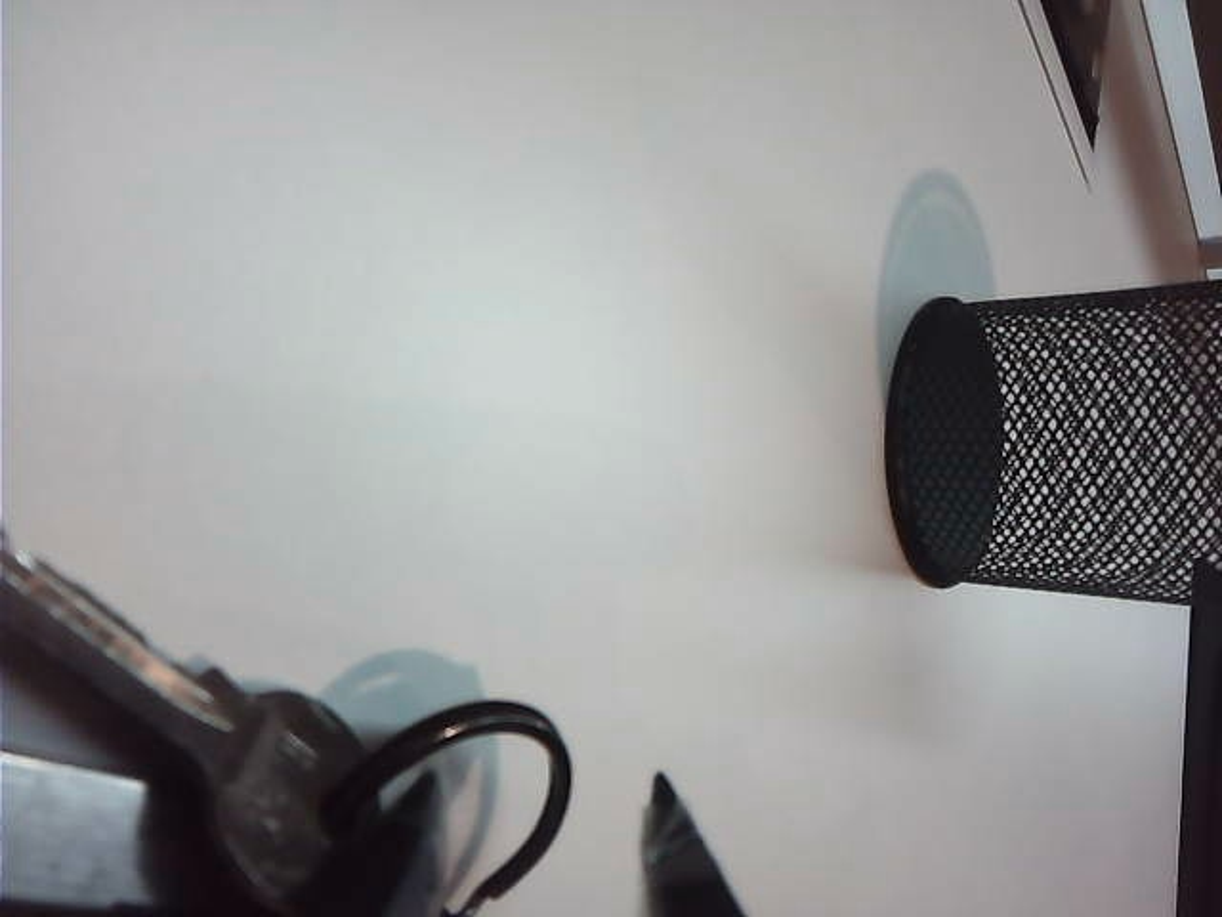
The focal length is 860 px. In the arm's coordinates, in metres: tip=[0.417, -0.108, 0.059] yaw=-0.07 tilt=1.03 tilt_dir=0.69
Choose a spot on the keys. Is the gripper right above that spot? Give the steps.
Keys: at (241, 793)
Where the gripper would land: (435, 779)
Gap right in the image ~ -0.022 m
Gap up in the image ~ 0.001 m
Image right, in the arm's axes = (cos(yaw), sin(yaw)) = (cos(-0.07), sin(-0.07)) = (0.998, -0.070)
Image up, in the arm's axes = (-sin(yaw), cos(yaw)) = (0.070, 0.998)
Move = gap right * image right + gap up * image up = -0.022 * (0.998, -0.070) + 0.001 * (0.070, 0.998) = (-0.022, 0.003) m
Goal = tip + move = (0.417, -0.108) + (-0.022, 0.003) = (0.395, -0.105) m
Distance to move = sqrt((-0.022)**2 + 0.003**2) = 0.022 m
Lined up (within 0.02 m)? 0.022 >= 0.02, so no
